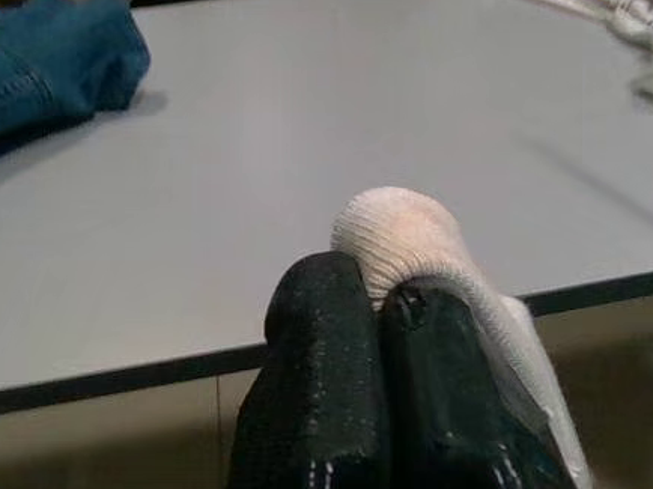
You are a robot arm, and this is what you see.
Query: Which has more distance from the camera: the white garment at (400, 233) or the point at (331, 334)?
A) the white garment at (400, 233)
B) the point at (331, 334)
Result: A
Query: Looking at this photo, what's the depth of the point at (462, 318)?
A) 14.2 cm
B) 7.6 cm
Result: B
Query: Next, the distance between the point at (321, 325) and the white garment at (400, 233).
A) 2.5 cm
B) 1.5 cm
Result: A
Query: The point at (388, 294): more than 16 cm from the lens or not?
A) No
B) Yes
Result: A
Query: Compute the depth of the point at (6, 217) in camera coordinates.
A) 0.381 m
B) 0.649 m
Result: A
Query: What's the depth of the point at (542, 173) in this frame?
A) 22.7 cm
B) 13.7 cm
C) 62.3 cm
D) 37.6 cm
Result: D
